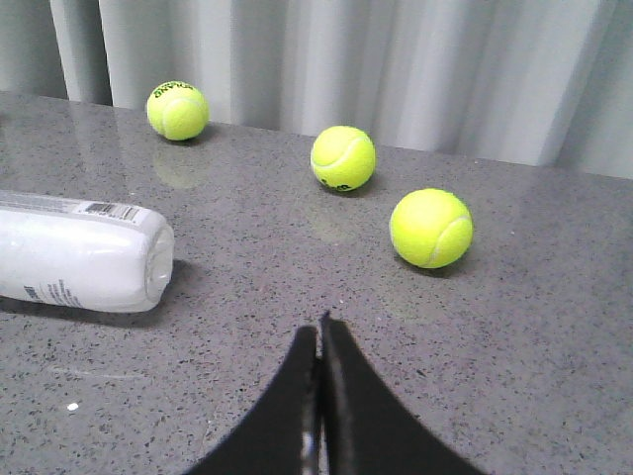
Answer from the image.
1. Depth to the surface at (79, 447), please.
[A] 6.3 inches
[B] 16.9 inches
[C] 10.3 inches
[C] 10.3 inches
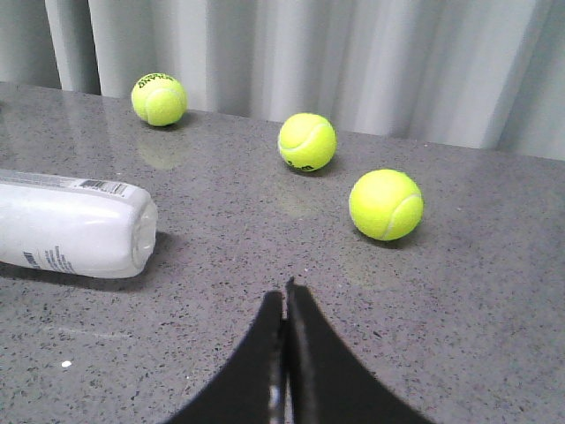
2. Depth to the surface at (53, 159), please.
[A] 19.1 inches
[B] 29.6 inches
[A] 19.1 inches
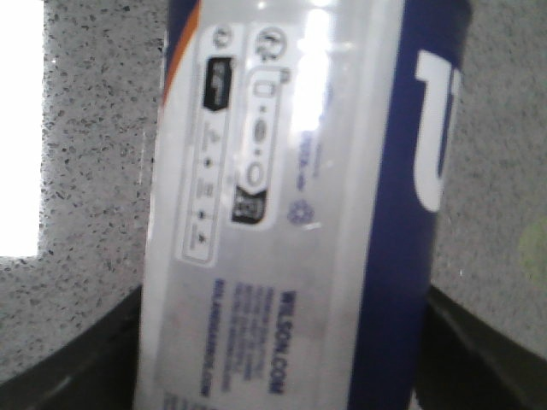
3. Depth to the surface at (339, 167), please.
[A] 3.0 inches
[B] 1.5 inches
[A] 3.0 inches
